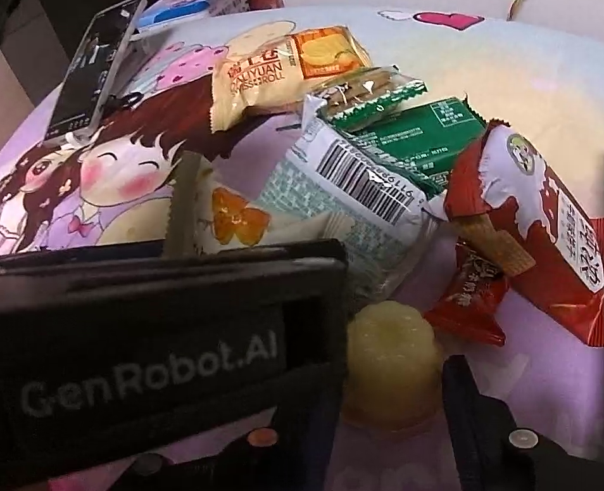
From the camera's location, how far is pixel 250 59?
20.6 cm

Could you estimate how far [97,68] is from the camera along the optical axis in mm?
300

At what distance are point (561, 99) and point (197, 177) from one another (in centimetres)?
20.2

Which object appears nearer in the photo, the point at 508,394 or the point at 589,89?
the point at 508,394

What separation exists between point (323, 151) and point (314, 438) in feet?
0.285

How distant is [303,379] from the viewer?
0.206ft

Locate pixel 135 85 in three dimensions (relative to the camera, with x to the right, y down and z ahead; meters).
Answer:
(-0.160, -0.145, 0.316)

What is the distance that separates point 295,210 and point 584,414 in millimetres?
124

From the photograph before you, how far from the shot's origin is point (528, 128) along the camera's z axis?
0.173 metres

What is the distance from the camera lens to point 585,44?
0.699 feet

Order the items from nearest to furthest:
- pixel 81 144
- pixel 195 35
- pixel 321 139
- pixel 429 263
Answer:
pixel 321 139
pixel 429 263
pixel 81 144
pixel 195 35

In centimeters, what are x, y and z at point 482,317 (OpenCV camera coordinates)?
(5.9, 2.4, 11.7)

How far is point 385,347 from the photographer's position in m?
0.100

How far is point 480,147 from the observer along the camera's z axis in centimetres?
11.1

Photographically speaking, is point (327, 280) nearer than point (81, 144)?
Yes

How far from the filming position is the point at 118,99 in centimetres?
30.5

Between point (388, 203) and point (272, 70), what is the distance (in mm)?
132

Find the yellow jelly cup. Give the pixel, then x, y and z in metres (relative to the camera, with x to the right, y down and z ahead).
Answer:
(394, 360), at (0.024, 0.031, 0.098)
